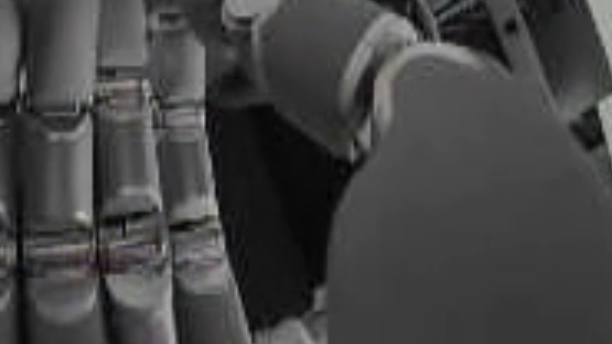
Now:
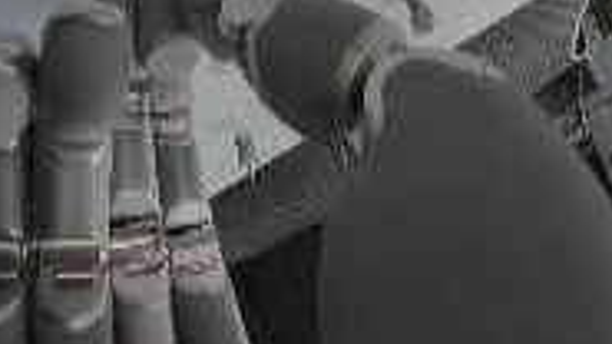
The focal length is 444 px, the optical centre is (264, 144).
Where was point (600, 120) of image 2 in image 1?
out of view
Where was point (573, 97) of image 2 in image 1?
out of view
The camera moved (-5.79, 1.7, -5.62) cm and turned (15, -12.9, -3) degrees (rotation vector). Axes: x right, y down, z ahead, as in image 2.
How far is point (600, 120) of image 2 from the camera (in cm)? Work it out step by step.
Match in image 1: out of view, so can't triangulate
Depth ≈ 100.1 cm
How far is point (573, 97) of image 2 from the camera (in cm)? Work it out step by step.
Match in image 1: out of view, so can't triangulate
Depth ≈ 105.3 cm
